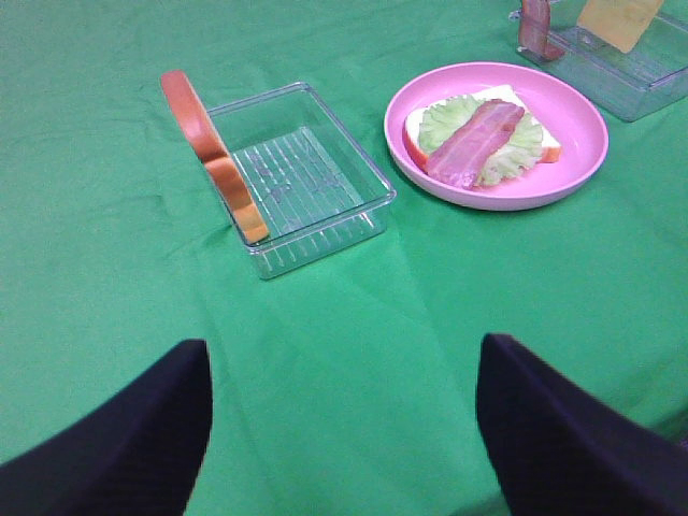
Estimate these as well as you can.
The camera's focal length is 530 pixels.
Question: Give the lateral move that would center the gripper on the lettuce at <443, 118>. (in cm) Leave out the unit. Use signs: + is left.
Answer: -10.5

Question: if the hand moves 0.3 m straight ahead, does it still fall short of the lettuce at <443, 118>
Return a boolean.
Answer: true

